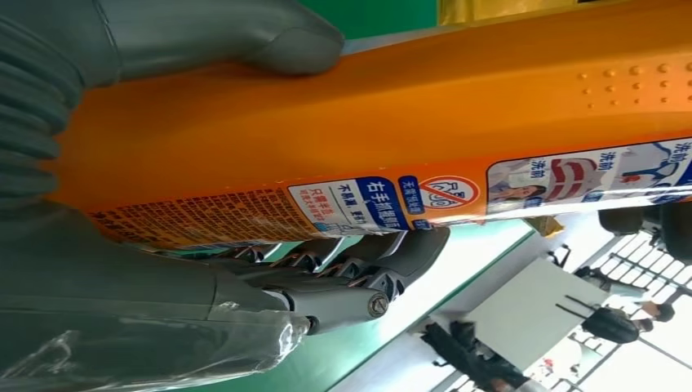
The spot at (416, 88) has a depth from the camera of nine centimetres.
